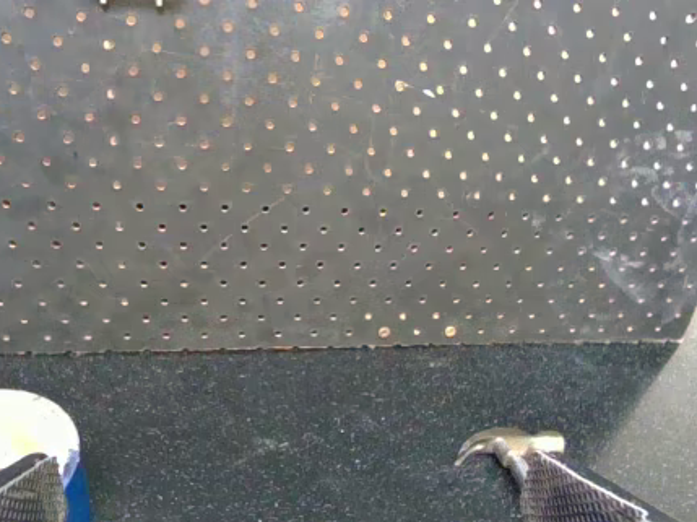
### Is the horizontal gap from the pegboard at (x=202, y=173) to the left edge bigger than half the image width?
no

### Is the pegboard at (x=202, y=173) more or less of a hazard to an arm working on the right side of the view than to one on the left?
less

